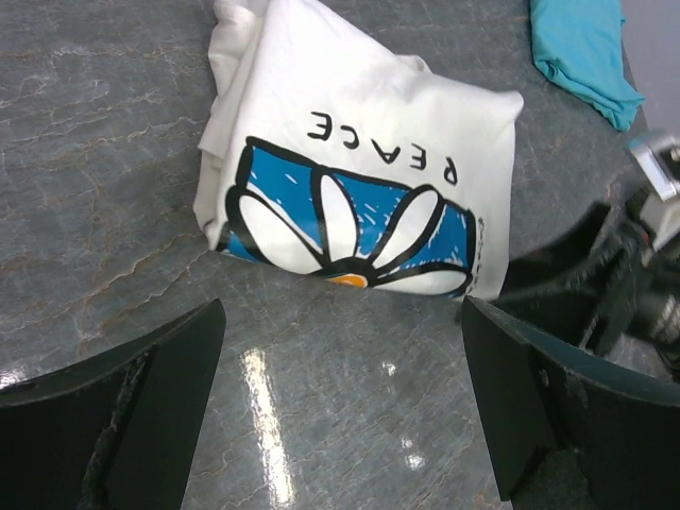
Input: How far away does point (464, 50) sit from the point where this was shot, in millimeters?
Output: Its depth is about 466 mm.
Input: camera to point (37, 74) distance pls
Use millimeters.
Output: 253 mm from the camera.
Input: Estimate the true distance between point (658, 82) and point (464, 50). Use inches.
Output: Straight line: 17 in.
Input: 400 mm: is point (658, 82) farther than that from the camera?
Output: yes
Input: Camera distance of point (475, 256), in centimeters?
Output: Point (475, 256) sits about 32 cm away.
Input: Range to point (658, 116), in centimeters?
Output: Its depth is about 68 cm.
